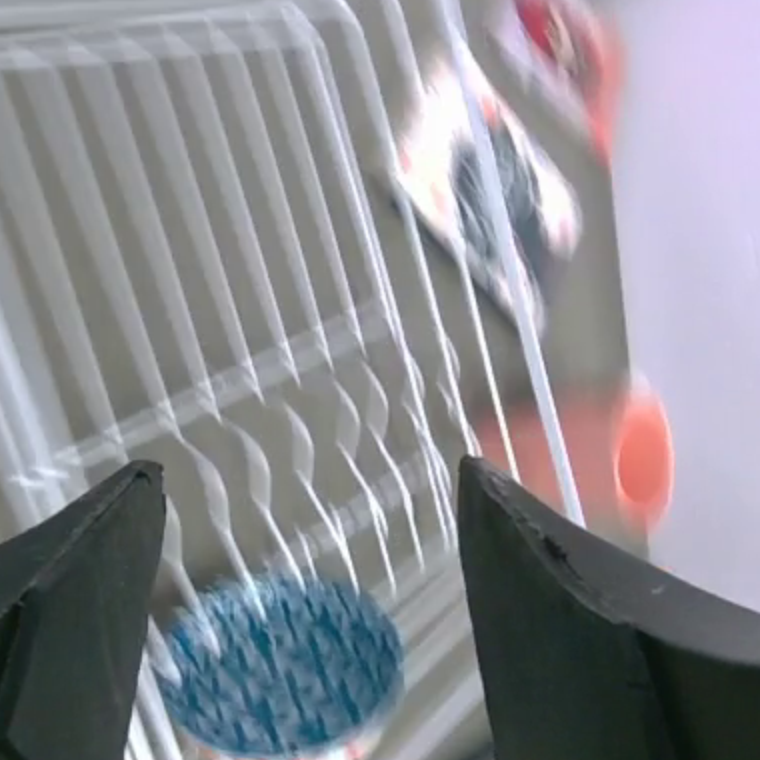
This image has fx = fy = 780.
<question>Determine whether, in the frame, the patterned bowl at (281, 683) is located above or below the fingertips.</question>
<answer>below</answer>
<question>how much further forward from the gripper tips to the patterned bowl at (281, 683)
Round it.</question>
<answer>about 5 cm</answer>
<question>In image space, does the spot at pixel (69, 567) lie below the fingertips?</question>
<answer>yes</answer>
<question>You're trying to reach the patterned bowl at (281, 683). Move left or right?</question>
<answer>left</answer>
